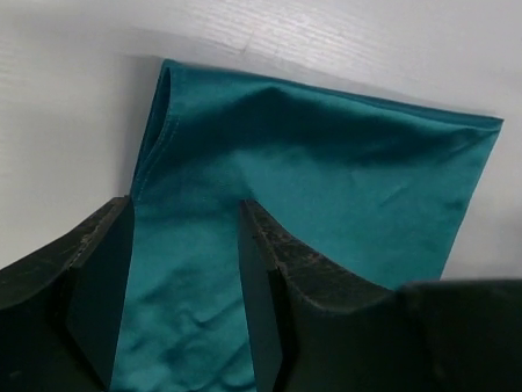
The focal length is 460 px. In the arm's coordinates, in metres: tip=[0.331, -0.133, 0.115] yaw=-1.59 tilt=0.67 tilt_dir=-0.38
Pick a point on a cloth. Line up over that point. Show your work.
Cloth: at (369, 179)
Where the gripper would land: (142, 142)
Gap right in the picture ~ 0.147 m
Gap up in the picture ~ -0.037 m
Picture right, in the arm's axes = (cos(yaw), sin(yaw)) = (cos(-1.59), sin(-1.59)) = (-0.019, -1.000)
Picture up, in the arm's axes = (-sin(yaw), cos(yaw)) = (1.000, -0.019)
Move = gap right * picture right + gap up * picture up = 0.147 * (-0.019, -1.000) + (-0.037) * (1.000, -0.019) = (-0.040, -0.146) m
Goal = tip + move = (0.331, -0.133) + (-0.040, -0.146) = (0.291, -0.279) m
Length of the move = sqrt((-0.040)**2 + (-0.146)**2) = 0.151 m
Lined up to begin with (within 0.02 m)? 0.151 >= 0.02, so no
